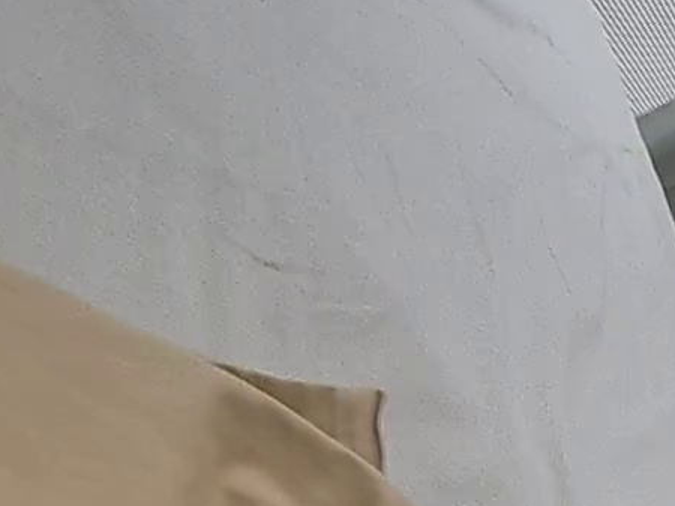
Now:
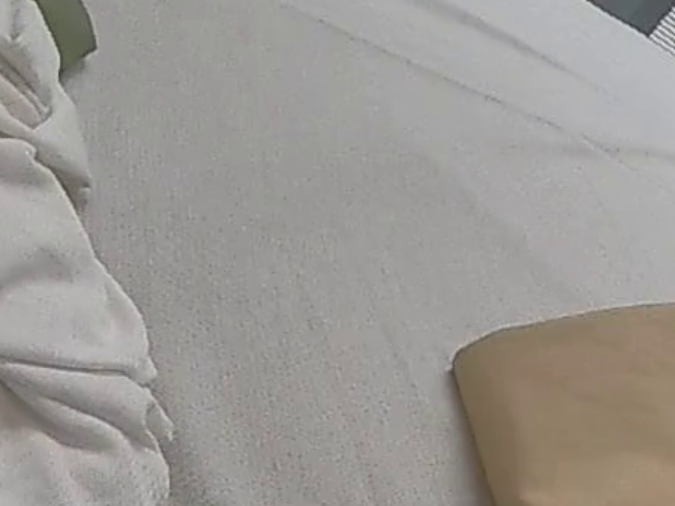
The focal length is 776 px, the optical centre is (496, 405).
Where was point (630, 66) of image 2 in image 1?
out of view
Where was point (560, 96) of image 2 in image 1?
out of view
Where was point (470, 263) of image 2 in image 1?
out of view
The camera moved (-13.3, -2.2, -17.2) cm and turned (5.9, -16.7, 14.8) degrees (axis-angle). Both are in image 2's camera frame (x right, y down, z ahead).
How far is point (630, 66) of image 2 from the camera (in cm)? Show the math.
Match in image 1: out of view, so can't triangulate
Estimated depth: about 102.4 cm
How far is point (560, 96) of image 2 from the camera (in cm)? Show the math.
Match in image 1: out of view, so can't triangulate
Estimated depth: about 70.4 cm
